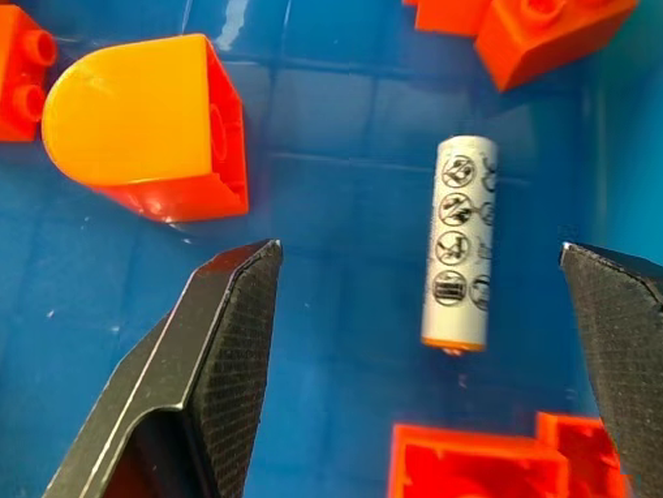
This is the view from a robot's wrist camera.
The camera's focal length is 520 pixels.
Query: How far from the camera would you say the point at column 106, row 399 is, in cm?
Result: 6.2 cm
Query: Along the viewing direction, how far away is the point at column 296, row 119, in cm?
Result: 15.4 cm
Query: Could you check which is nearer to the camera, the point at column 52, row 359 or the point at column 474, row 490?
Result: the point at column 474, row 490
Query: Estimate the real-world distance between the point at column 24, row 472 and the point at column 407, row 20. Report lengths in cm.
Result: 17.2 cm
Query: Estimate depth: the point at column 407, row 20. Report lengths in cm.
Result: 15.7 cm
